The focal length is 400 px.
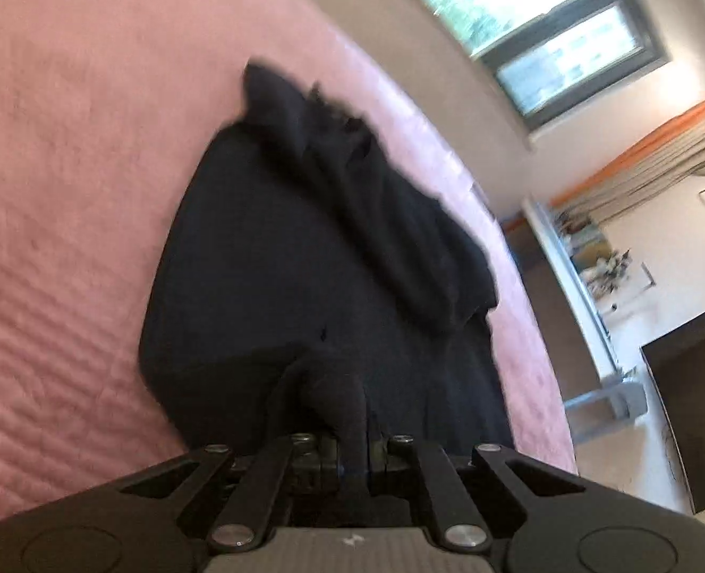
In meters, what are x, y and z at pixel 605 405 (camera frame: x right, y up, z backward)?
(1.320, -0.588, -1.675)

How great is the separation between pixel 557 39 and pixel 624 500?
255.2cm

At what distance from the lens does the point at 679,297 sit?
67.96 inches

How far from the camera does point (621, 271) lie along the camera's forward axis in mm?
2091

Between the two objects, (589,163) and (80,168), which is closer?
(80,168)

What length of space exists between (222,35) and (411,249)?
1.182 feet

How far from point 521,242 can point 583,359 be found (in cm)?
89.6

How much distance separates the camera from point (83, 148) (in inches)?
6.65

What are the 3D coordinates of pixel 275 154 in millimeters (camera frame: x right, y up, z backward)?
(-70, 122, -347)

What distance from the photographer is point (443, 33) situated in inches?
68.96

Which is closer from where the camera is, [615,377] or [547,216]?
[615,377]

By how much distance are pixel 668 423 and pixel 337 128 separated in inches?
80.93

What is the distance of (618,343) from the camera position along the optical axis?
1.904 metres

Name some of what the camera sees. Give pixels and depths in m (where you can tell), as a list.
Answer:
- dark navy hooded jacket (269, 287)
- pink quilted bed (35, 212): 0.131 m

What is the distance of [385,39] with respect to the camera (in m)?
1.786

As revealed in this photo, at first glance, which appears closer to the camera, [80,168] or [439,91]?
[80,168]

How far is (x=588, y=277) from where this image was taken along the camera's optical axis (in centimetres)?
218.8

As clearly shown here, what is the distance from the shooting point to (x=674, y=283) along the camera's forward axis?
1789 millimetres
